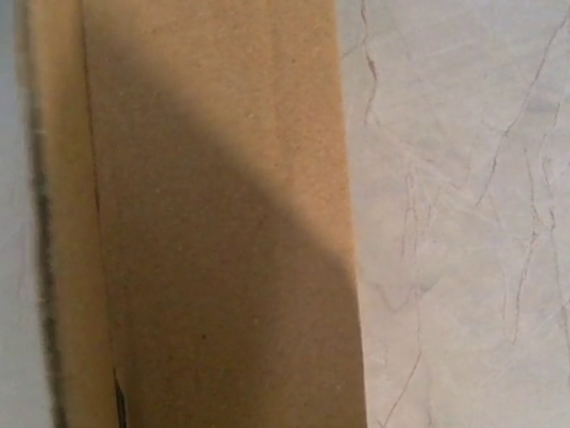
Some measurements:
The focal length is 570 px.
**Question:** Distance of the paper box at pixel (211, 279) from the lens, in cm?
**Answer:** Approx. 7.6 cm.

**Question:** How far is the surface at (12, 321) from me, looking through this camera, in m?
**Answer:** Approx. 0.246 m.

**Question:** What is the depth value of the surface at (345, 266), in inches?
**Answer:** Approx. 3.2 in.

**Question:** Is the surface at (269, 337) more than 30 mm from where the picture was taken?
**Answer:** Yes.

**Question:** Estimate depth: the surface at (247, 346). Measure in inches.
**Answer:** Approx. 3.0 in.

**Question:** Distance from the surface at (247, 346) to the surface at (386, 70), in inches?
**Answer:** Approx. 6.9 in.

